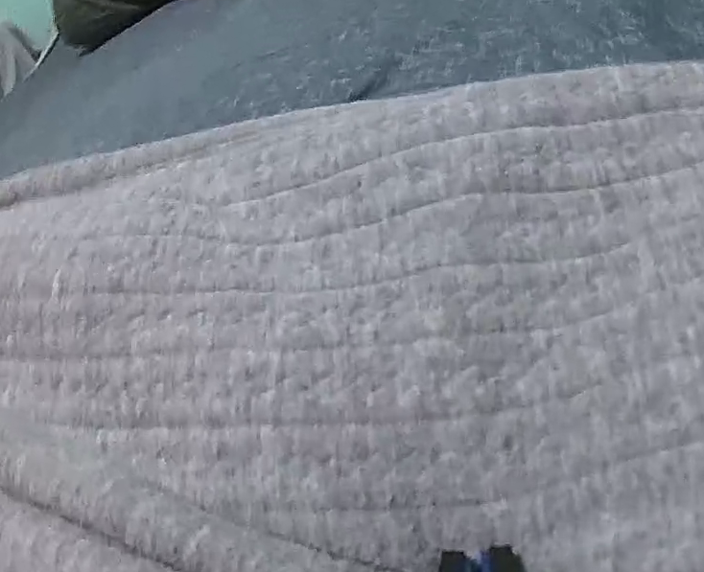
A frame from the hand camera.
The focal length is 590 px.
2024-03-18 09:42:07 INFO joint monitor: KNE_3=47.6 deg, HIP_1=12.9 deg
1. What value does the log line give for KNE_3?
47.6 deg
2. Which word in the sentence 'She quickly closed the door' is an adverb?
Quickly
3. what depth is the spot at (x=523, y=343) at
11.9 centimetres
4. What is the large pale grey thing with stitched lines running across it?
It looks like a quilted blanket or bedspread.
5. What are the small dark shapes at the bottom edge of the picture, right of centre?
The gripper's tips
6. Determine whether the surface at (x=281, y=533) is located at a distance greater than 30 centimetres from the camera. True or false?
false
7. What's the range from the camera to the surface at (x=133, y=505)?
11.9 centimetres
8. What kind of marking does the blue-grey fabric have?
Pale, mottled flecks
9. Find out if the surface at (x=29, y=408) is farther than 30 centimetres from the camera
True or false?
false
